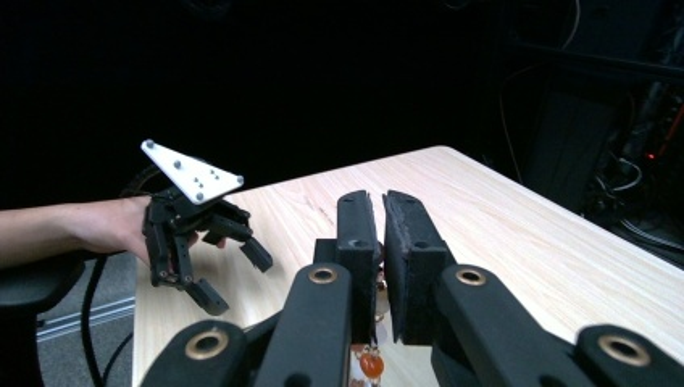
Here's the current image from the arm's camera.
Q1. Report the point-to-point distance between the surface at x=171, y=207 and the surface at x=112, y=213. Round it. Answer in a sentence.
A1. In the real scene, the surface at x=171, y=207 and the surface at x=112, y=213 are separated by 3 inches, point to point.

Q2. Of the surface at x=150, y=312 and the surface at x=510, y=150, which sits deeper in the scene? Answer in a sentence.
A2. Depth comparison of the surface at x=150, y=312 and the surface at x=510, y=150: the farther is the surface at x=510, y=150.

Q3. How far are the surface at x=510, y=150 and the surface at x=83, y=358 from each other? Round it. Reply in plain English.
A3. Straight-line distance, the surface at x=510, y=150 to the surface at x=83, y=358: 66 inches.

